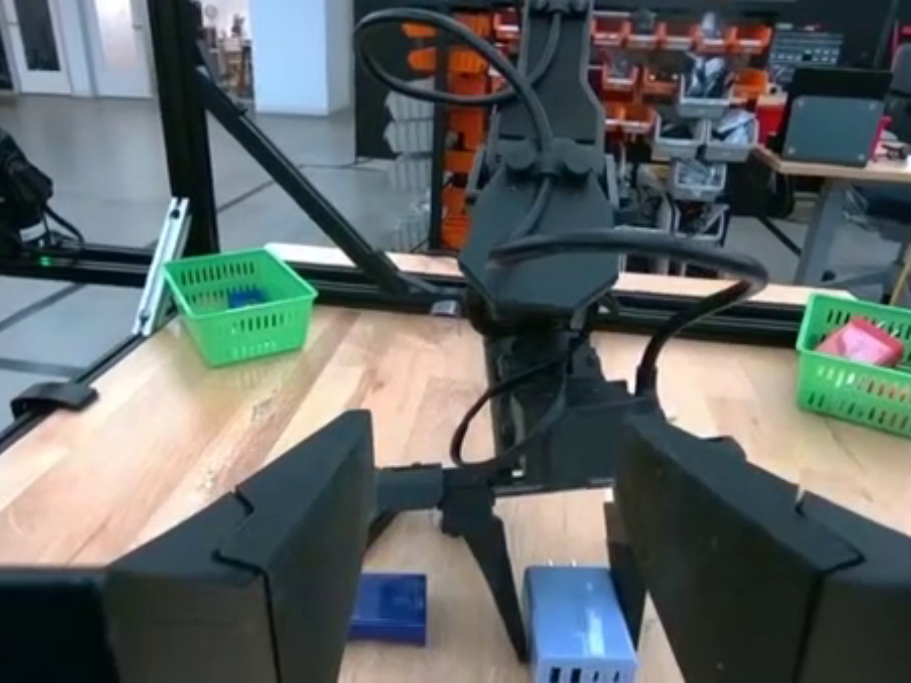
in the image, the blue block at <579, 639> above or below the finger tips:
Below.
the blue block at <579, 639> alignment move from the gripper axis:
Right: 2 inches, down: 7 inches.
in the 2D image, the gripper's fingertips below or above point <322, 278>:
Below.
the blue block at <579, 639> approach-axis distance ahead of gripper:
5 inches.
